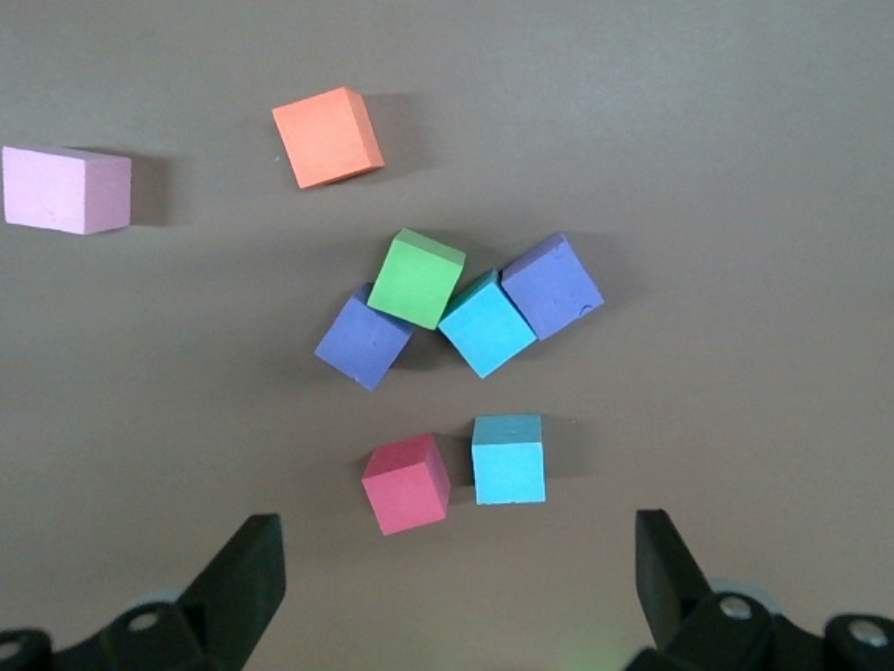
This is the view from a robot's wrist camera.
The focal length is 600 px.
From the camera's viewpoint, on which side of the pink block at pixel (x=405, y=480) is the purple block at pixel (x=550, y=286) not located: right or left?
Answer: Left
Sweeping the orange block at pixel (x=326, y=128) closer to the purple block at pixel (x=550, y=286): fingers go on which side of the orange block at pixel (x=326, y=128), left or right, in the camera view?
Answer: Left
